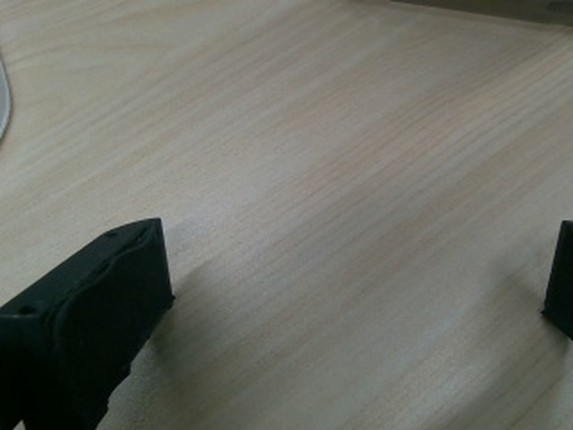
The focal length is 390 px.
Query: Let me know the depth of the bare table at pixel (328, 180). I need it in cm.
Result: About 12 cm.
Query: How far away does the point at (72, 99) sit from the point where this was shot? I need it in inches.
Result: I'd say 5 in.
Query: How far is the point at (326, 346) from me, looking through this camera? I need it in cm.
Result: I'd say 10 cm.
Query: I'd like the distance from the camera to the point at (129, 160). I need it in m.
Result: Looks like 0.13 m.
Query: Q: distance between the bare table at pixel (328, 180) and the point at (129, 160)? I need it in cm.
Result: My estimate is 6 cm.
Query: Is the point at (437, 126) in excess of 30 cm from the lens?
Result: Nope
